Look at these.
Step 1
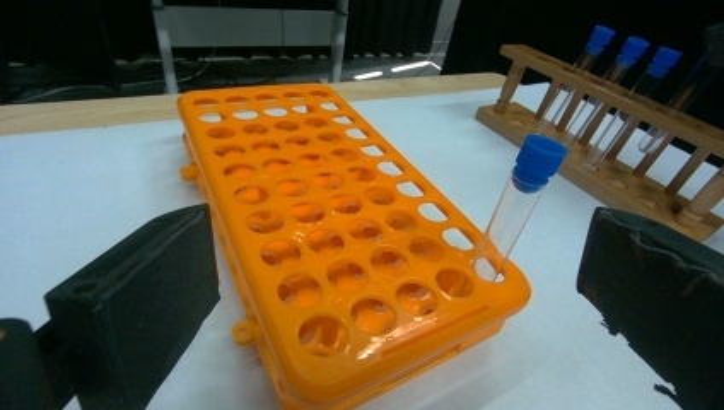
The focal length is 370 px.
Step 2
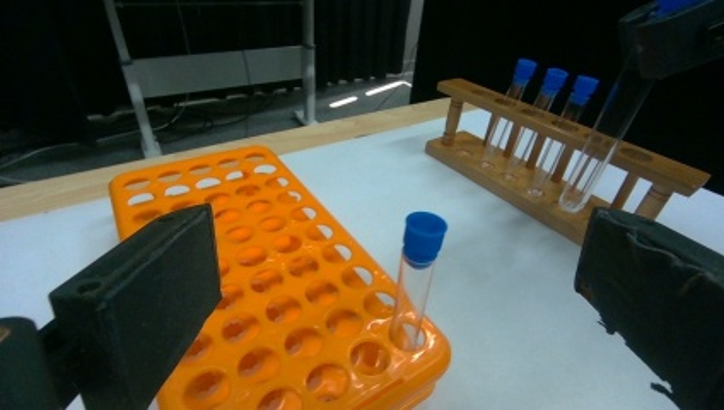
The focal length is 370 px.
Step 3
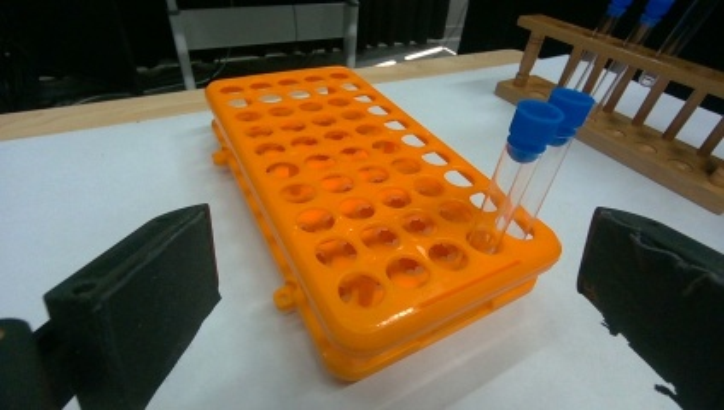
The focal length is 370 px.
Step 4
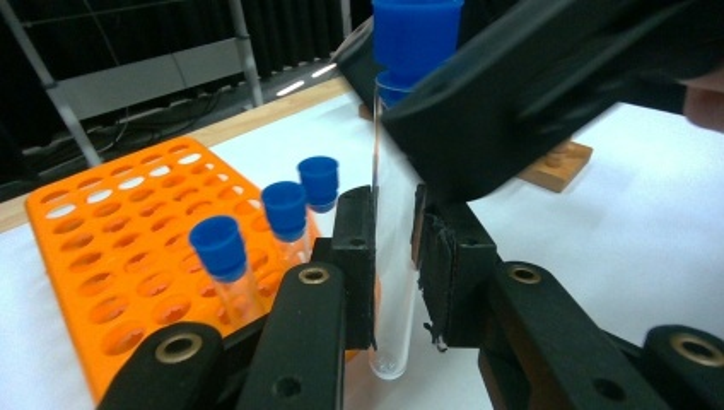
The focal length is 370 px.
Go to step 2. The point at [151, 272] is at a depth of 6.3 cm.
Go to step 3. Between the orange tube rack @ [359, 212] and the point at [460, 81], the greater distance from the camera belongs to the point at [460, 81].
